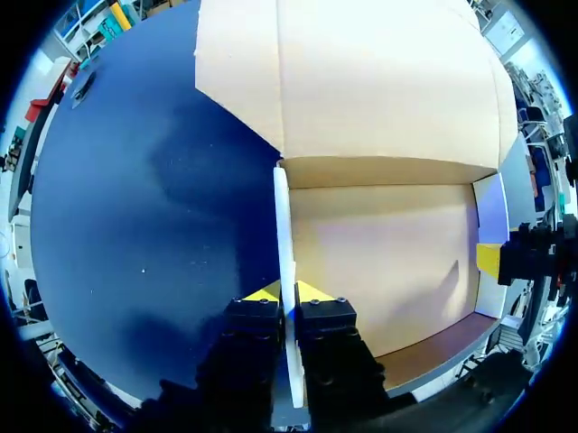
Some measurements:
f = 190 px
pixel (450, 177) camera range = 105 millimetres
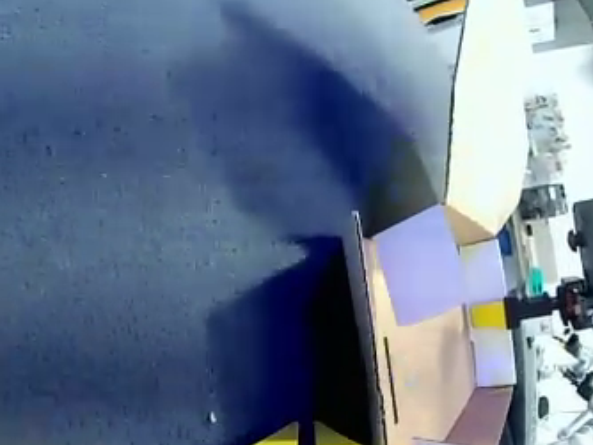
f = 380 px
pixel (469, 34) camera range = 116 millimetres
